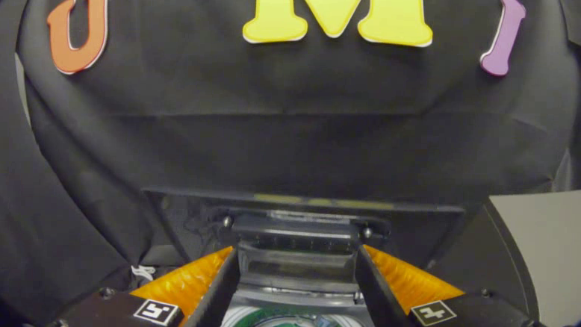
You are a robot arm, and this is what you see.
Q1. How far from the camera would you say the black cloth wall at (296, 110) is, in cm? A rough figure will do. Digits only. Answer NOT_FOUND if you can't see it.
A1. 51

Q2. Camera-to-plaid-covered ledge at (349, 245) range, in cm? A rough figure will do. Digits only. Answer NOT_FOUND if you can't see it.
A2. NOT_FOUND

